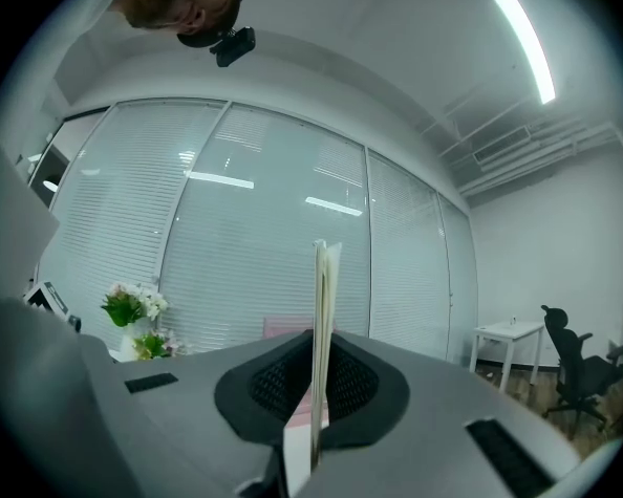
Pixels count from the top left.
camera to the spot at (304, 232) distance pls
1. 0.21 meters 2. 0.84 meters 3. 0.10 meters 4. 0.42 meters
2
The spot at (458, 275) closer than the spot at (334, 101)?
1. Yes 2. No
2
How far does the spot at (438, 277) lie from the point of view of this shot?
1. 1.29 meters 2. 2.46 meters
1
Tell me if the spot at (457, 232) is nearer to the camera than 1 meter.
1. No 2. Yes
1
